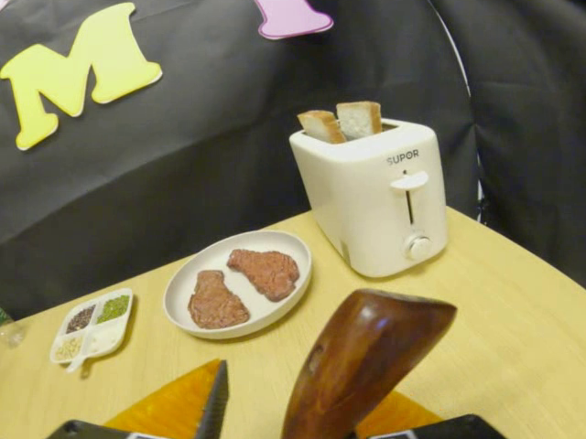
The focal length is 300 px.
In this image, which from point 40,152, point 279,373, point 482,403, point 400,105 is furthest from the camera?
point 400,105

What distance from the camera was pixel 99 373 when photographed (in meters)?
0.26

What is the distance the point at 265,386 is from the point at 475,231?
32.7 cm

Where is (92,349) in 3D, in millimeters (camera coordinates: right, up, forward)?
(-269, -194, 292)

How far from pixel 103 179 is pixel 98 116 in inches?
5.94

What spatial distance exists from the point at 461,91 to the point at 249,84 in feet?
1.90

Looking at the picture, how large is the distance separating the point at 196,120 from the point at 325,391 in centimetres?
56.6

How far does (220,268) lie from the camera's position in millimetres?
414

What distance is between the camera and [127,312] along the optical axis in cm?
35.4

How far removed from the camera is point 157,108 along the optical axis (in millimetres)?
495

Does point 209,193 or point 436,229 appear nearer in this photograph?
point 436,229

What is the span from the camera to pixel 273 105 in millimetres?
557

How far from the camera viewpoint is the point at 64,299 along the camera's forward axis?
518 millimetres

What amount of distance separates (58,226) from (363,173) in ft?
1.97

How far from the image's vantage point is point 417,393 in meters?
0.18

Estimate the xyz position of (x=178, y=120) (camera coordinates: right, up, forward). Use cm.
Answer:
(-21.5, 22.4, 51.3)

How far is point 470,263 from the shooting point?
0.961 feet

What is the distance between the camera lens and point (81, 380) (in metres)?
0.25

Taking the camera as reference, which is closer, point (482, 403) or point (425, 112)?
point (482, 403)

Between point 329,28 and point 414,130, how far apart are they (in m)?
0.47

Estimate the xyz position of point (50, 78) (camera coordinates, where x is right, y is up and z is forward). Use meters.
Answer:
(-0.495, 0.369, 0.392)

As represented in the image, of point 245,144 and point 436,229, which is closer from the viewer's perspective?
point 436,229

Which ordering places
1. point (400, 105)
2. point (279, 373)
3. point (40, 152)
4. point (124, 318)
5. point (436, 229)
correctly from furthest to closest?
point (400, 105), point (40, 152), point (124, 318), point (436, 229), point (279, 373)
